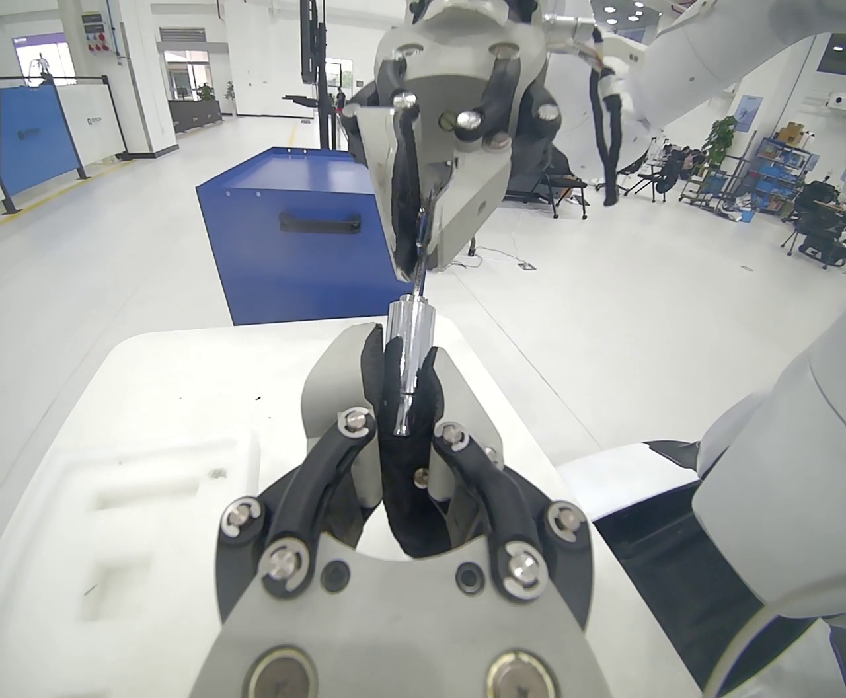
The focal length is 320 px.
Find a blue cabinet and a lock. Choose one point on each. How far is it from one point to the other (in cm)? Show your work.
Blue cabinet: pixel (299, 252), depth ≈ 58.5 cm
Lock: pixel (410, 344), depth ≈ 11.2 cm
Difference across the image ≈ 27.2 cm
Depth difference = 58.5 - 11.2 = 47.3 cm
Straight-line distance = √(difference across the image² + depth difference²) = √(27.2² + 47.3²) = 54.6 cm
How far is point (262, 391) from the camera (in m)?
0.454
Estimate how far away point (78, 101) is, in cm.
343.8
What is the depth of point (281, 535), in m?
0.063
